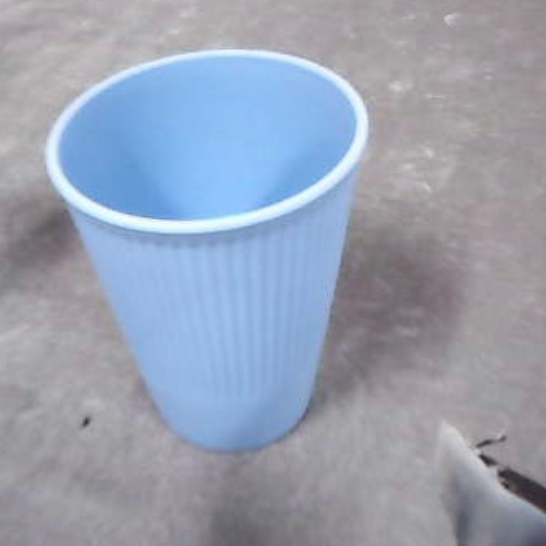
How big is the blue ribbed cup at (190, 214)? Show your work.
Physical size ~ 10.8 cm
Edges: (152, 397), (225, 51)
Apparent size = sqrt((225 - 152)**2 + (397 - 51)**2) = 354 px
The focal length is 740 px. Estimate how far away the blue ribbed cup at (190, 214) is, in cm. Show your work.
Distance from the camera = focal length * physical size / apparent size = 740 * 10.8 / 354 = 22.6 cm
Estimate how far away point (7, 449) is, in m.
0.26
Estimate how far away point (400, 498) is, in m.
0.23
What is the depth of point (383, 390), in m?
0.26
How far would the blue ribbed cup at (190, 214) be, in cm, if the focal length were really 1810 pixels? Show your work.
Distance from the camera = focal length * physical size / apparent size = 1810 * 10.8 / 354 = 55.2 cm
